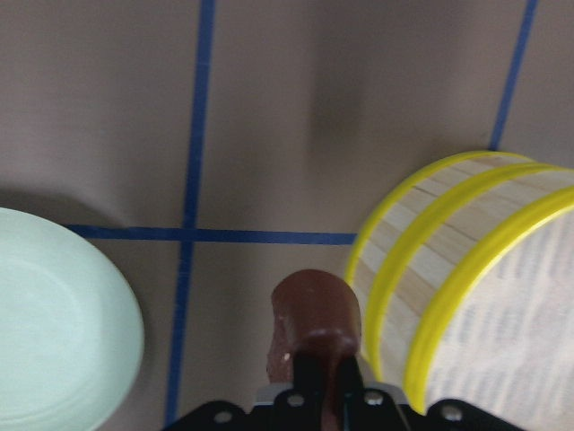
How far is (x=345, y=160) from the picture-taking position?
332mm

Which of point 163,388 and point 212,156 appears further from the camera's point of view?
point 163,388

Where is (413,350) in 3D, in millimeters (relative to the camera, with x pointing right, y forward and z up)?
(72, 253, -82)

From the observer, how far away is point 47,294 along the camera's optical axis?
1.021ft

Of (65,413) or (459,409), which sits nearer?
(459,409)

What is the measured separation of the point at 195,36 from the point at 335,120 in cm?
11.6

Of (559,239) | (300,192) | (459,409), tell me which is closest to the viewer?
(459,409)

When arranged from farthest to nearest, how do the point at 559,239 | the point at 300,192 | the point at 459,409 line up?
the point at 300,192
the point at 559,239
the point at 459,409

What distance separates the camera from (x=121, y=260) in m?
0.32

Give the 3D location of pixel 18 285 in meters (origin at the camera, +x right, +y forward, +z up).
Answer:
(-0.199, 0.301, -0.051)

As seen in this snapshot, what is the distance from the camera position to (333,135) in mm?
324

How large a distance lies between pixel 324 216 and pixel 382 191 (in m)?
0.05

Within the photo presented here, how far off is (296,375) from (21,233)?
0.25 meters

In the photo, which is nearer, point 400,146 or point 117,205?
point 117,205

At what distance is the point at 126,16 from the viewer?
0.27 meters

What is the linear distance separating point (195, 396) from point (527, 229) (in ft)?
0.99

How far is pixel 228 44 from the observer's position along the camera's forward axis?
29.0 centimetres

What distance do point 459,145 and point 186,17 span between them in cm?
23.2

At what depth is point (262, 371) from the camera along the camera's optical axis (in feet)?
1.25

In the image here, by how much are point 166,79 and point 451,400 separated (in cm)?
26.2

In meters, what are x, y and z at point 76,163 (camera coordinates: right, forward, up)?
(-0.152, 0.293, 0.036)

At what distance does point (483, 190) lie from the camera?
10.85 inches

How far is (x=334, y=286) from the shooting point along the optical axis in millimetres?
164
